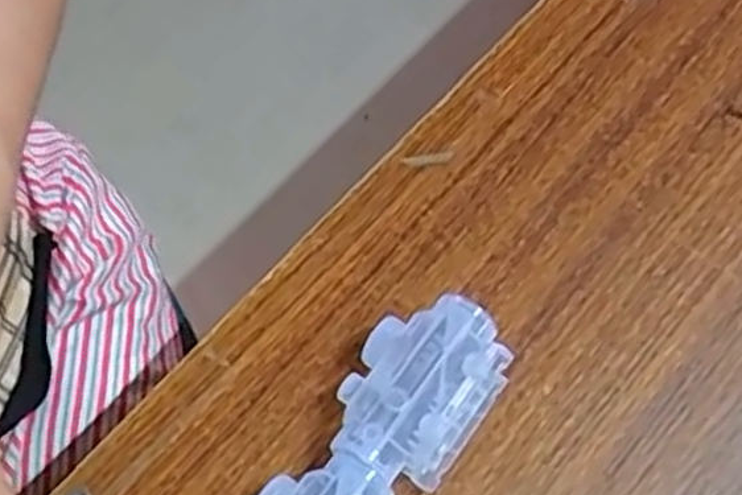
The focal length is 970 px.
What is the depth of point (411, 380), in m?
0.326
